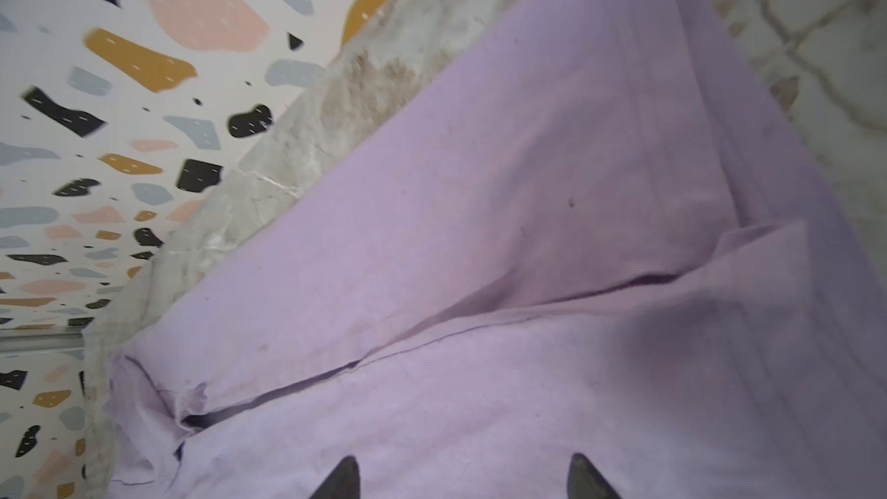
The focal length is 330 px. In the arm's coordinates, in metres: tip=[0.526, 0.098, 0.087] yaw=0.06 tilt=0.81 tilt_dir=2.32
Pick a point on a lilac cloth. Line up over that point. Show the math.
Lilac cloth: pixel (596, 163)
Where the gripper would land: (536, 422)
Gap right in the picture ≈ 0.031 m
Gap up in the picture ≈ 0.101 m
Picture right, in the arm's axes = (cos(yaw), sin(yaw)) = (cos(0.06), sin(0.06)) = (0.998, 0.060)
Picture up, in the arm's axes = (-sin(yaw), cos(yaw)) = (-0.060, 0.998)
Move = gap right × picture right + gap up × picture up = 0.031 × (0.998, 0.060) + 0.101 × (-0.060, 0.998) = (0.025, 0.103) m
New position = tip + move = (0.526, 0.098) + (0.025, 0.103) = (0.551, 0.201) m
Length of the move = √(0.025² + 0.103²) = 0.106 m
Lined up before the move (within 0.02 m)? 0.106 ≥ 0.02, so no
